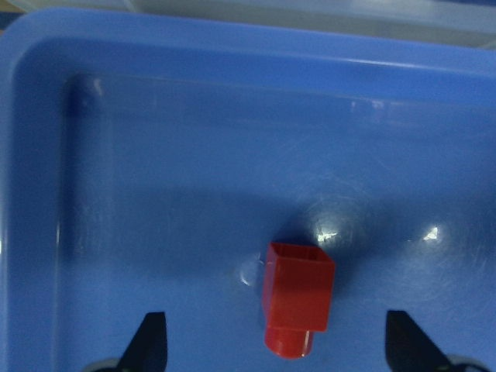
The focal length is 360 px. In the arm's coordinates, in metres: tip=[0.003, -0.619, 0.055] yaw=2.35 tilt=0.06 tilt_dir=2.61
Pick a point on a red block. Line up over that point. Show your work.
Red block: pixel (298, 279)
Spot straight below the gripper: (270, 292)
Error right in the picture ~ 0.014 m
Error up in the picture ~ 0.007 m
Picture right, in the arm's axes = (cos(yaw), sin(yaw)) = (cos(2.35), sin(2.35)) = (-0.703, 0.711)
Picture up, in the arm's axes = (-sin(yaw), cos(yaw)) = (-0.711, -0.703)
Move = error right * picture right + error up * picture up = 0.014 * (-0.703, 0.711) + 0.007 * (-0.711, -0.703) = (-0.015, 0.005) m
Target = tip + move = (0.003, -0.619) + (-0.015, 0.005) = (-0.012, -0.614) m
Distance to move = sqrt((-0.015)**2 + 0.005**2) = 0.016 m
Already lined up (within 0.02 m)? 0.016 < 0.02, so yes
